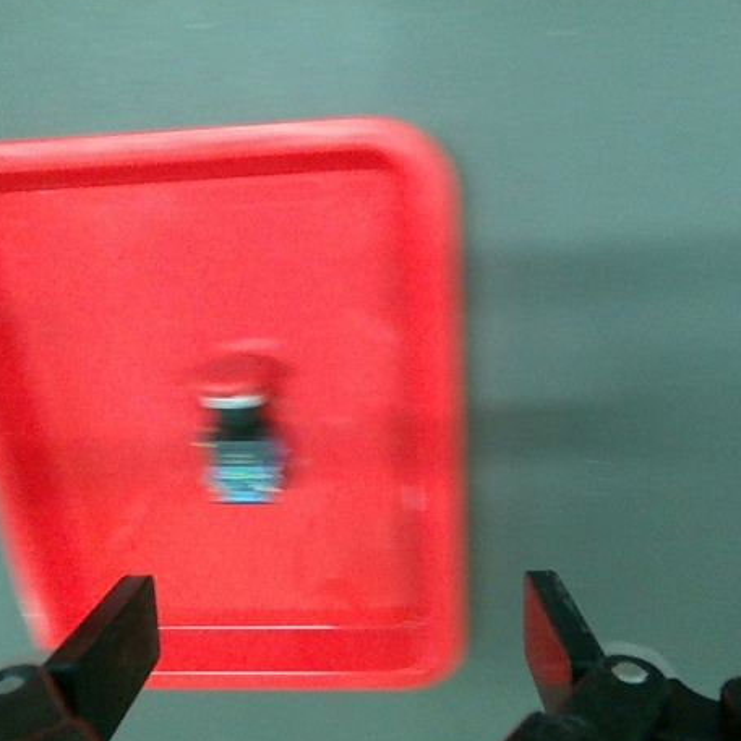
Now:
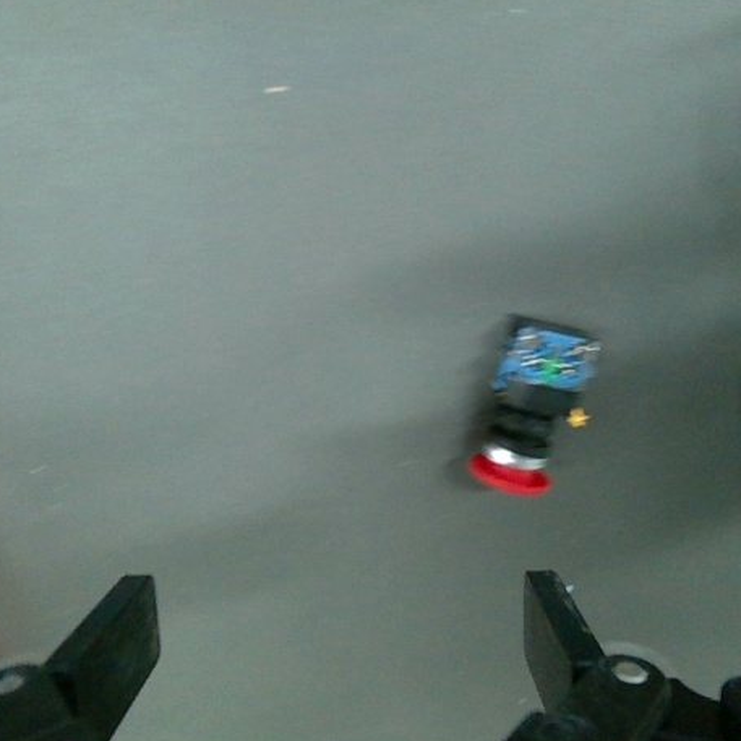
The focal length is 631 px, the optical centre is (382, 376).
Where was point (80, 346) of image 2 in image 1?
[698, 377]
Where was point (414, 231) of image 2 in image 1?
out of view
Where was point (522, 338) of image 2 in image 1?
out of view
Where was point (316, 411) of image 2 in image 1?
out of view
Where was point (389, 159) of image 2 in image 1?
out of view
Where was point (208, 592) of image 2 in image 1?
[686, 592]
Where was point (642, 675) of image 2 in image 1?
on the gripper
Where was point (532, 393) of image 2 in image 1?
out of view
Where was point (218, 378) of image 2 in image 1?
out of view
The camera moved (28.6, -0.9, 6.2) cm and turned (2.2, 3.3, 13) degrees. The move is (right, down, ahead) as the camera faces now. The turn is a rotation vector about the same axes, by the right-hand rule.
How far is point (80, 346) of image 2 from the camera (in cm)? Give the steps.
In image 1: (698, 377)
Lens distortion: small
With the camera's turn undone = (698, 377) rotated by (-2.2, -3.3, -13) degrees = (649, 336)
Shift in x = 649 - 80 = 569 px
Pixels from centre = 649 - 382 = 267 px
Depth = (focal length * move right - pixels from centre * move ahead) / shift = (631 * 28.6 - 267 * 6.2) / 569 = (18046.6 - 1655.4) / 569 = 16391.2 / 569 = 28.8 cm
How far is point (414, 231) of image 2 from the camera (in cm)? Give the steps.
In image 1: out of view, so can't triangulate
Depth ≈ 28.0 cm
